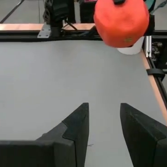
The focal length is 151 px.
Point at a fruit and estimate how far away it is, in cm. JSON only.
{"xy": [120, 21], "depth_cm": 17.1}
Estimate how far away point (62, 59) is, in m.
0.560
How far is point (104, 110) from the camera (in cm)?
40.4
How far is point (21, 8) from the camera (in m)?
3.125
